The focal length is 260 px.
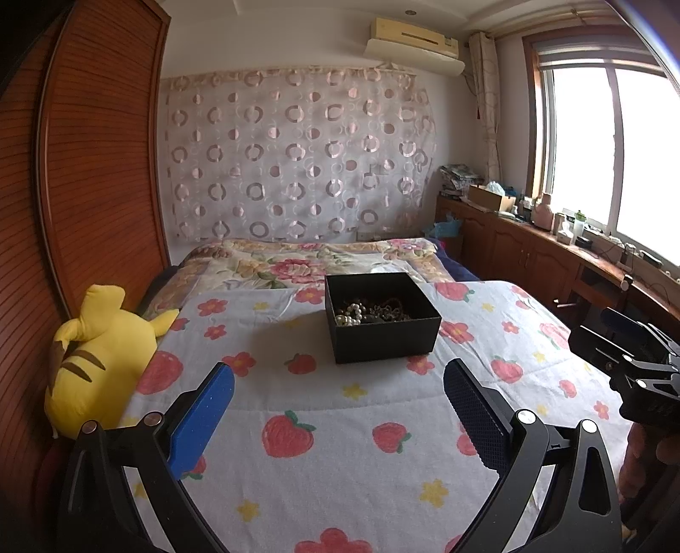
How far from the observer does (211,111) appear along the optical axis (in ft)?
4.955

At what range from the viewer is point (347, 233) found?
2.216 meters

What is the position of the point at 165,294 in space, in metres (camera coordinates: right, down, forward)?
(-0.670, 0.019, 0.850)

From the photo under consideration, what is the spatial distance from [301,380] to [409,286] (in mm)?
207

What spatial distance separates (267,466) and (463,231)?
6.870 ft

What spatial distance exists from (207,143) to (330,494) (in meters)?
2.219

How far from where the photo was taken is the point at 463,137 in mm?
1947

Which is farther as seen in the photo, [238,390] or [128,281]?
[128,281]

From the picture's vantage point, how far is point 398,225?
7.341 feet

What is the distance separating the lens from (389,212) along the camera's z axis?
216.9 centimetres

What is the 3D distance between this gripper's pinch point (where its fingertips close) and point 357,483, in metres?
0.131

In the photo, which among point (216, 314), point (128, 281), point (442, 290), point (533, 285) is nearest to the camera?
point (216, 314)

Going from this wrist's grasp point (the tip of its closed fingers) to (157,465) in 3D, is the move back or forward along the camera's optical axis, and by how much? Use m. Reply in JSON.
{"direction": "back", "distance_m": 0.088}

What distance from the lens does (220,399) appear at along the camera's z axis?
0.092 metres

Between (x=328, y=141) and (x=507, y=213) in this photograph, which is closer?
(x=507, y=213)

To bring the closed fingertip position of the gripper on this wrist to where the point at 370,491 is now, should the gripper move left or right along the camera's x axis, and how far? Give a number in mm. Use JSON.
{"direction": "right", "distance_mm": 25}

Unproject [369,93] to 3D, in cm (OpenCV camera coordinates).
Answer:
(23.8, -158.3, 167.0)

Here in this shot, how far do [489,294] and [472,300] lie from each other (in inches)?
2.29

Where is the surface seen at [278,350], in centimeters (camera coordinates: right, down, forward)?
(-7.7, 7.6, 31.8)

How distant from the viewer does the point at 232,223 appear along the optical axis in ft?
6.489

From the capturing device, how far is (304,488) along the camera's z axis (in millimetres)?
165

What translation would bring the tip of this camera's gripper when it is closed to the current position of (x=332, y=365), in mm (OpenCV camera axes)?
(-9, 54, 167)

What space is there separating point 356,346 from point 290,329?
0.371 ft

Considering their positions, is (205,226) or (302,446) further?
(205,226)

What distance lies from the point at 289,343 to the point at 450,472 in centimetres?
24.4

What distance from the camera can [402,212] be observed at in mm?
2182

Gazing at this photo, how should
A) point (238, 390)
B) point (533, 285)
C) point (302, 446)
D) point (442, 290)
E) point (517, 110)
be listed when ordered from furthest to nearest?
point (517, 110) → point (533, 285) → point (442, 290) → point (238, 390) → point (302, 446)
